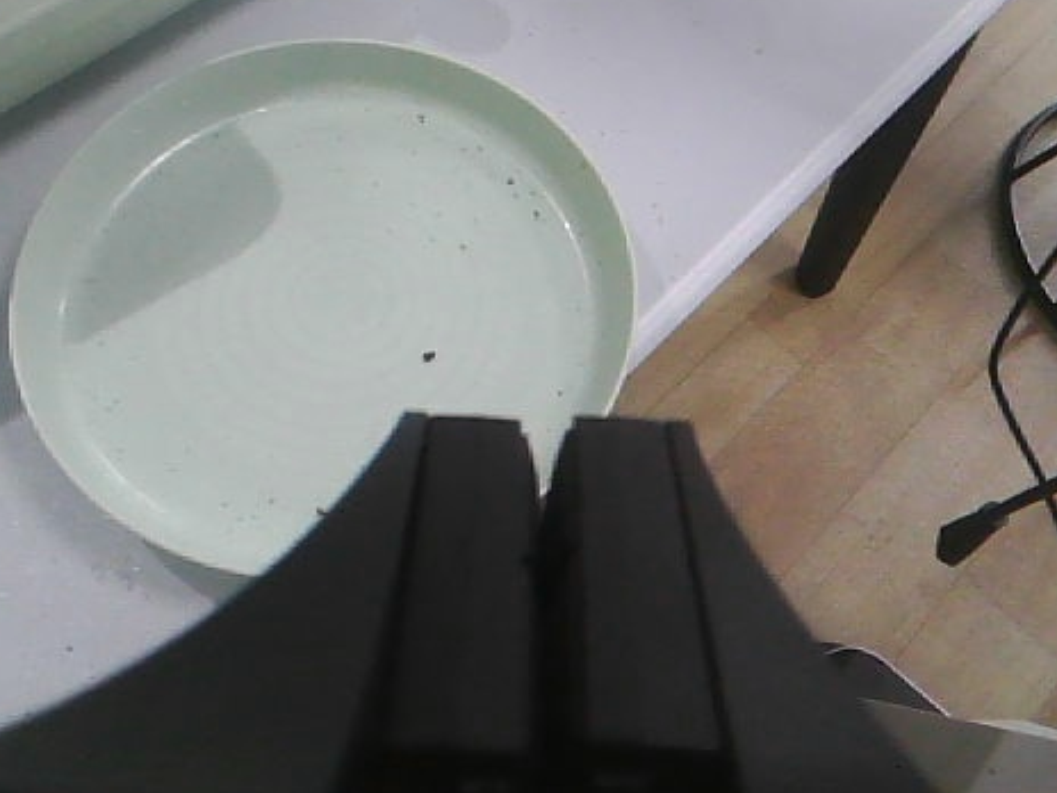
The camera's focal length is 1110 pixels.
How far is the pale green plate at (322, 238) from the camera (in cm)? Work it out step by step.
Actual size ≈ 18.2 cm
Edges: (22, 388), (608, 192)
Size in the image = sqrt((608 - 22)^2 + (388 - 192)^2) = 618 px
Distance = focal length * actual size / size in the image = 1110 * 18.2 / 618 = 32.7 cm
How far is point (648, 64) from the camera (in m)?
0.422
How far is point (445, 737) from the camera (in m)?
0.071
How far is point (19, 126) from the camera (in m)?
0.375
